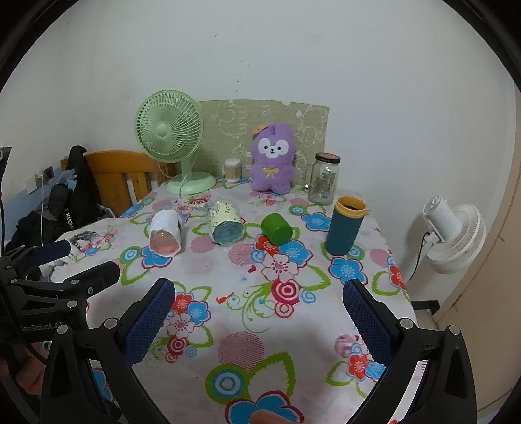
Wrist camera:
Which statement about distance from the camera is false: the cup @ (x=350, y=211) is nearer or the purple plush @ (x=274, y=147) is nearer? the purple plush is nearer
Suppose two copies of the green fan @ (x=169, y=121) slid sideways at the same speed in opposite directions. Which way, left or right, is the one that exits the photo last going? right
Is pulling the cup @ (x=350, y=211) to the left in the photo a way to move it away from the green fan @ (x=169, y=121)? no
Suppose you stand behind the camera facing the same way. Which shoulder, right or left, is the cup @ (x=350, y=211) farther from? left
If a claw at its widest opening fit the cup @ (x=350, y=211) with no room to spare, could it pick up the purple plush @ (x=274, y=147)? no
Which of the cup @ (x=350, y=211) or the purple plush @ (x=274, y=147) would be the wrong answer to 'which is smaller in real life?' the purple plush
